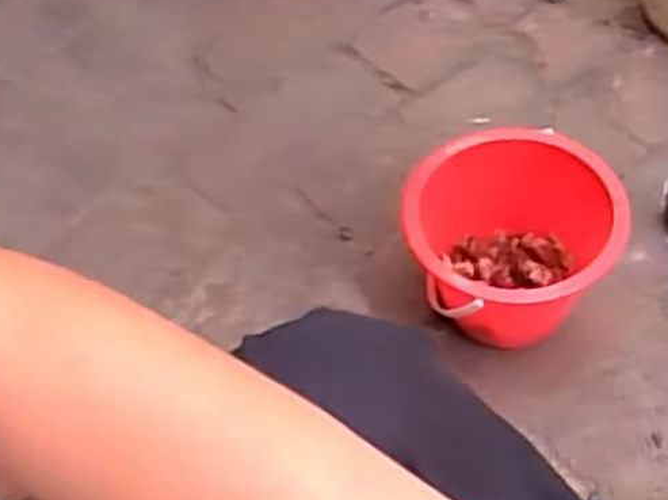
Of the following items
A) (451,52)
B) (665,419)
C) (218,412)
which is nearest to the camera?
(218,412)

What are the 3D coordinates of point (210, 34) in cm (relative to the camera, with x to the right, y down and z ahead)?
(-13.8, -24.2, 116.9)

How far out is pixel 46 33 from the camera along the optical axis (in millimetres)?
1209

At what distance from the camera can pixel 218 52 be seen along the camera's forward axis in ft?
3.78

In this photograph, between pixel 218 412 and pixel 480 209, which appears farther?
pixel 480 209

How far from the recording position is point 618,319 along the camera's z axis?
0.88 meters

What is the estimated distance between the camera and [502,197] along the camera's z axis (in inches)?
34.46

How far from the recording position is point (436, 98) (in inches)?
42.47

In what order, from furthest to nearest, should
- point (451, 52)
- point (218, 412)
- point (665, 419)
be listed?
point (451, 52), point (665, 419), point (218, 412)

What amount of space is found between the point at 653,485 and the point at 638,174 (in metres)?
0.33

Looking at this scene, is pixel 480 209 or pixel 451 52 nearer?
pixel 480 209

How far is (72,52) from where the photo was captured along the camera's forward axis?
3.914ft

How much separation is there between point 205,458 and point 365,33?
0.88 meters

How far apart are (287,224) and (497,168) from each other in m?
0.24

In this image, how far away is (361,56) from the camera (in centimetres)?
111.9

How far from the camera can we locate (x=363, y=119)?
1056mm

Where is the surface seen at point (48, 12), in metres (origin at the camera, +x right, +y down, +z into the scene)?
(-0.331, -0.272, 1.215)

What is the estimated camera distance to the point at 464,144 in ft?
2.86

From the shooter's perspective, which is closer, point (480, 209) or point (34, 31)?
point (480, 209)

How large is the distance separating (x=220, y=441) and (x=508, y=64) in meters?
0.86

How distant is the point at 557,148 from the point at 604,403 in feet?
0.74

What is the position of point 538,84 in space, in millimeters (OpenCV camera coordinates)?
(223, -177, 1077)

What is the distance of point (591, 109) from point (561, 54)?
0.08m
